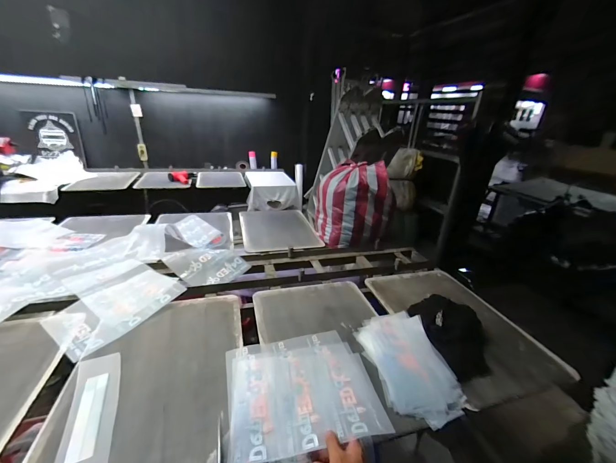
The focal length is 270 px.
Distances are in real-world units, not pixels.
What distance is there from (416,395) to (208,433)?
1.583 feet

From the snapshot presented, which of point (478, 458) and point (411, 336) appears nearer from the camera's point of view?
point (411, 336)

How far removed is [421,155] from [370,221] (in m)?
1.231

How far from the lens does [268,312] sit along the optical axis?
915 millimetres

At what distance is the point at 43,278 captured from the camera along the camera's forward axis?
3.222ft

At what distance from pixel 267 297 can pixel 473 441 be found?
1270 millimetres

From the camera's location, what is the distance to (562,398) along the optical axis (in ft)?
6.257

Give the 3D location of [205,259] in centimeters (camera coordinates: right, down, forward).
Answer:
(-44.6, 12.1, 117.3)

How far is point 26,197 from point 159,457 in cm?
246.0

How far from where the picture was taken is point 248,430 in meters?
0.564

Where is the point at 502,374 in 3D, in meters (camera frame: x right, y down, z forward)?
(0.572, 0.420, 0.789)

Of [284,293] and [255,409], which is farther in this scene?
[284,293]

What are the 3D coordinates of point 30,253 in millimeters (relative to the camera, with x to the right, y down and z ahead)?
(-1202, 96, 1163)

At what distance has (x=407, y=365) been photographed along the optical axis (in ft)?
2.369

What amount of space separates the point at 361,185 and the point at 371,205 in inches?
4.58

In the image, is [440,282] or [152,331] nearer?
[152,331]

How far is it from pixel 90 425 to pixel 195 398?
207mm

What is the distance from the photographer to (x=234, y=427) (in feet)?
1.857

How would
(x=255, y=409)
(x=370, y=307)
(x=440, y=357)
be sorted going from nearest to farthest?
(x=255, y=409)
(x=440, y=357)
(x=370, y=307)

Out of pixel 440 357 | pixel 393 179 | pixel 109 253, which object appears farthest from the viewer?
pixel 393 179

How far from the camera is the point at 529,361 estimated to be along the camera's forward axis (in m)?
0.850

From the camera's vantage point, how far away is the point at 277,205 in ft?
8.744

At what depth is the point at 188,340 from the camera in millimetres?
781
